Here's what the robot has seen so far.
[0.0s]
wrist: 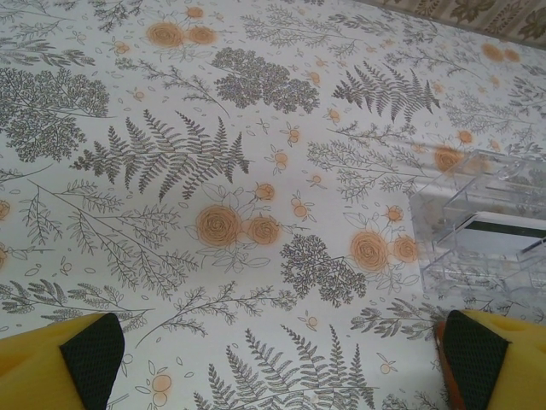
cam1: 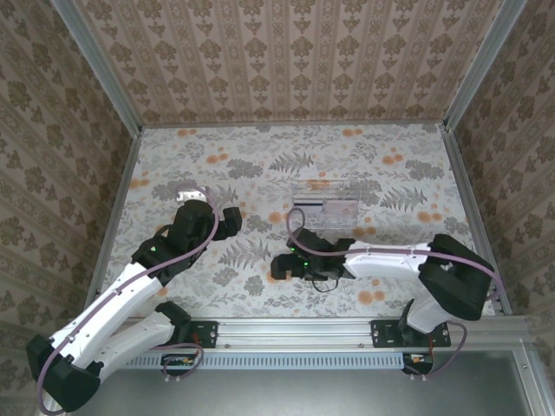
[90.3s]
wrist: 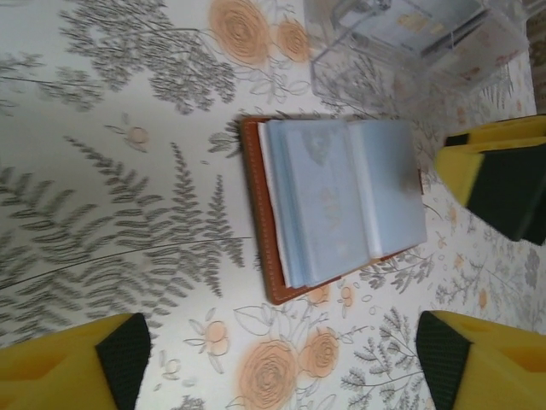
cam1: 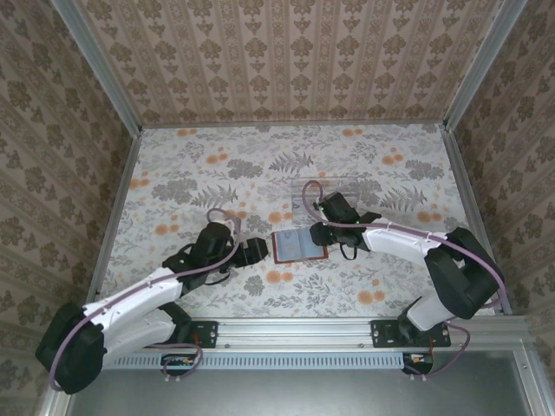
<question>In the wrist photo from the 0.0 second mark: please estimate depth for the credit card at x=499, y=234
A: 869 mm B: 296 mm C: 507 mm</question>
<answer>B</answer>
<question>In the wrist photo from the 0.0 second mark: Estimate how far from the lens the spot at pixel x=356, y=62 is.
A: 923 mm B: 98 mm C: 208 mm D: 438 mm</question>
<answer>D</answer>
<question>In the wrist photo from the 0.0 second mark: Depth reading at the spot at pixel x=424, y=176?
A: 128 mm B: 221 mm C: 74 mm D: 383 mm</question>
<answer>D</answer>
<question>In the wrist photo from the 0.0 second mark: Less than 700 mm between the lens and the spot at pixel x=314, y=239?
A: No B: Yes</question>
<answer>B</answer>
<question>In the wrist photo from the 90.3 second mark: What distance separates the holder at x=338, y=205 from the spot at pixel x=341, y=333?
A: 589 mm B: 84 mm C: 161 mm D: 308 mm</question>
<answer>B</answer>
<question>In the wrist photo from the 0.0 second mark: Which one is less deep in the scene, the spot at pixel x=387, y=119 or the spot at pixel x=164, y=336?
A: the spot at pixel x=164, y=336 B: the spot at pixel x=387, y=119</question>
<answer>A</answer>
